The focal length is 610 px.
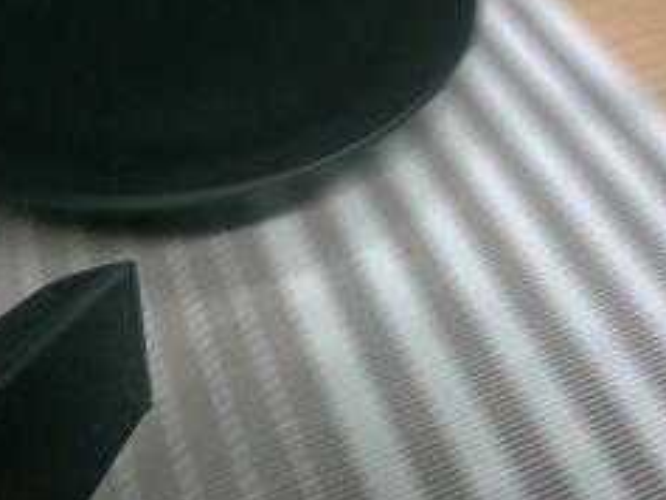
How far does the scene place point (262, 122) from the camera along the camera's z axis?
0.641 ft

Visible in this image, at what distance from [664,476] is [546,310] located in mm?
51

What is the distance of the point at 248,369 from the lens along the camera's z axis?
0.516 ft

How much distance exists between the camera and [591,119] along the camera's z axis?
0.210 meters

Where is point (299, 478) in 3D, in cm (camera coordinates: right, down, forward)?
(-0.8, 5.4, 14.2)

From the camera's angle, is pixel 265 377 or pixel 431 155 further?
pixel 431 155

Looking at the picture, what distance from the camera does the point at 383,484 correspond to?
0.462ft

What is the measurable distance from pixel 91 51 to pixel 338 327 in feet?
0.435

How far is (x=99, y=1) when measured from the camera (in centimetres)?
23.0

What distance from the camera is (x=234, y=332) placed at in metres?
0.163

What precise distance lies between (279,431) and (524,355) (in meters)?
0.067

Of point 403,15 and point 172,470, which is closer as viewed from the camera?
point 172,470

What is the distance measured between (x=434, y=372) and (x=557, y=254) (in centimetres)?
5.5

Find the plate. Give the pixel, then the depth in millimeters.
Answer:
[147,57], 215 millimeters

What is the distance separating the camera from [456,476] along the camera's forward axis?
14.2 centimetres

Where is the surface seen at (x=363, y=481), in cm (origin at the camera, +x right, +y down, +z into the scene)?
(0.7, 5.5, 14.1)

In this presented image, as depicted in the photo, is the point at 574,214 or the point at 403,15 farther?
the point at 403,15

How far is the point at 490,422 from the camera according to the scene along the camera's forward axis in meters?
0.149
